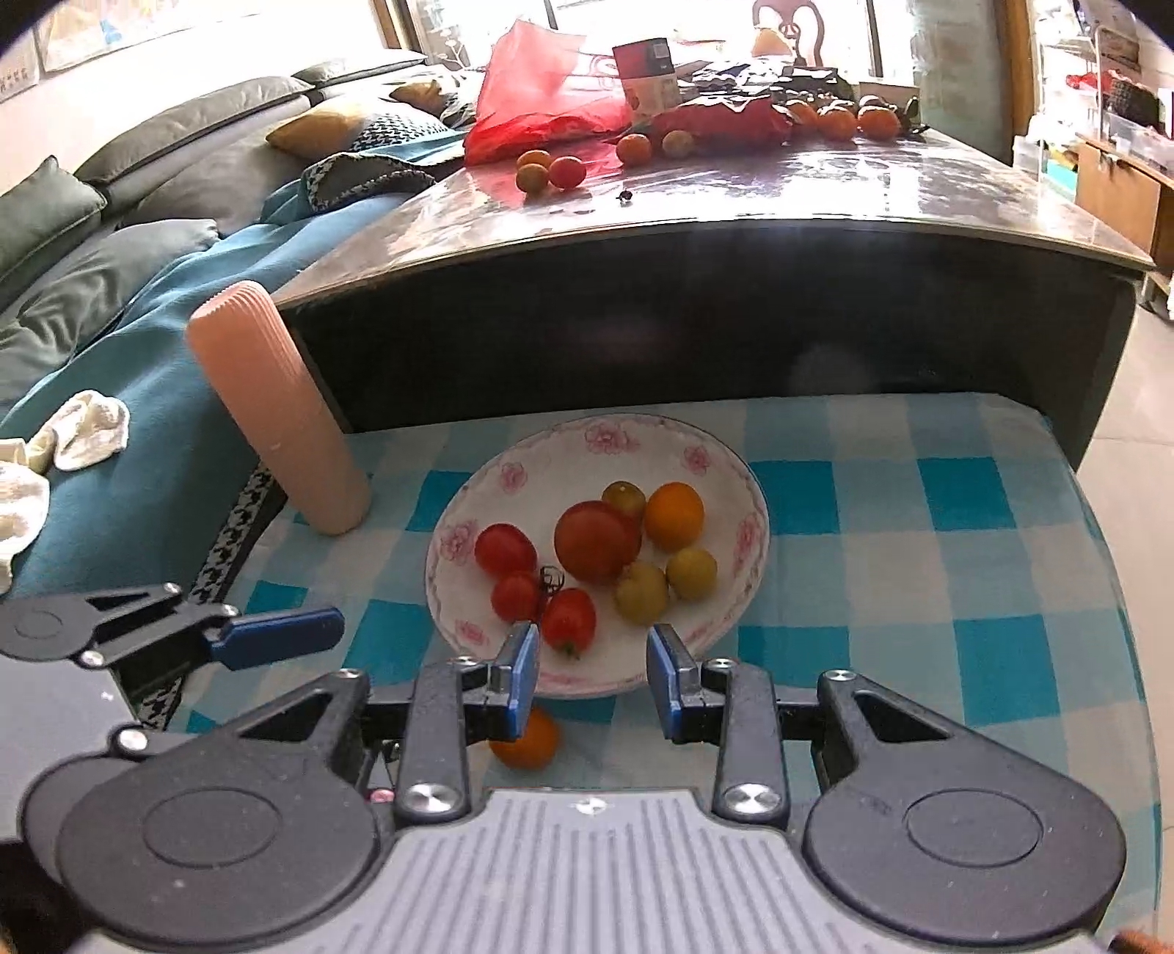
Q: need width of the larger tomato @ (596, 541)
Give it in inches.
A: 1.6in
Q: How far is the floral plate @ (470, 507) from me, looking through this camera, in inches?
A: 12.3in
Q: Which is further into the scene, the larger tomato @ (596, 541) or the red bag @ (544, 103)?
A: the red bag
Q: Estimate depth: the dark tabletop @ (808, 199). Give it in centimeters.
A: 25.6cm
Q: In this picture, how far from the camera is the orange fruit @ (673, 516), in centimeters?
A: 26.9cm
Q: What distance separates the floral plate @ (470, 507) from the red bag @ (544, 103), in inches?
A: 22.4in
